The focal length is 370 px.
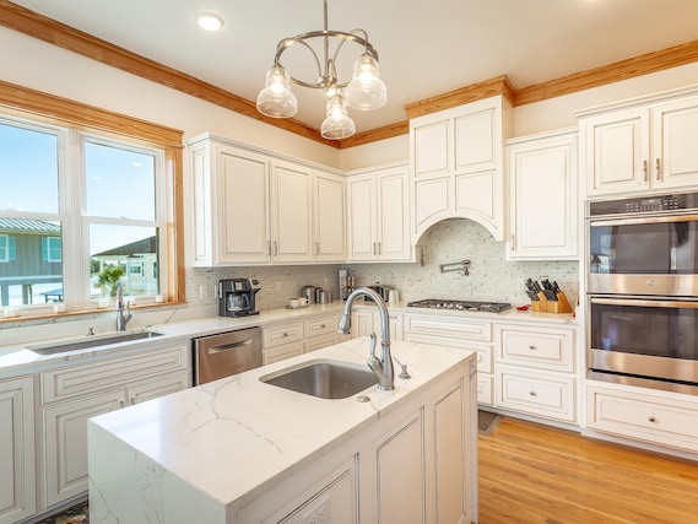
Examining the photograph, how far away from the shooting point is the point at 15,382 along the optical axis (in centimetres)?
177

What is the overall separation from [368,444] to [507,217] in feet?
8.96

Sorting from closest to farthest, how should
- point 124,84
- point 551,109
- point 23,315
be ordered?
point 23,315
point 124,84
point 551,109

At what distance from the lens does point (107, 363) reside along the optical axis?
211cm

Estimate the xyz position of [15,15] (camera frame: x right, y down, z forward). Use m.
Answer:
(-2.05, -1.51, 2.18)

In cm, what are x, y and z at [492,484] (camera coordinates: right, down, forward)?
(88, 138, 233)

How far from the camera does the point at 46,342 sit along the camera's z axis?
2228mm

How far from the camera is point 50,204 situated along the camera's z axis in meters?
2.43

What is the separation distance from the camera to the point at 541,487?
2.29 m

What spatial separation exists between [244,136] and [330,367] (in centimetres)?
270

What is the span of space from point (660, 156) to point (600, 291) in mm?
973

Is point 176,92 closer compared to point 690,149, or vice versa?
point 690,149

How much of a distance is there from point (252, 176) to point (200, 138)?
52cm

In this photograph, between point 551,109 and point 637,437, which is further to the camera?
point 551,109

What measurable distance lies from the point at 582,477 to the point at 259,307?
2908mm

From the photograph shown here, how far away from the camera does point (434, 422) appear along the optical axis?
1592 millimetres

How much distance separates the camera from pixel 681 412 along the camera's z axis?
8.26 ft

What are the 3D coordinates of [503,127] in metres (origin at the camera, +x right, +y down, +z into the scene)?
(1.36, -1.20, 3.35)

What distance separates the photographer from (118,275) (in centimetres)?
275

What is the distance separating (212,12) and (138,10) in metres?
0.46

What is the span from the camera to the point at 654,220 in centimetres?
256

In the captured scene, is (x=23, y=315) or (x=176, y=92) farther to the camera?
(x=176, y=92)

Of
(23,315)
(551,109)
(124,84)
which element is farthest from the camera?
(551,109)
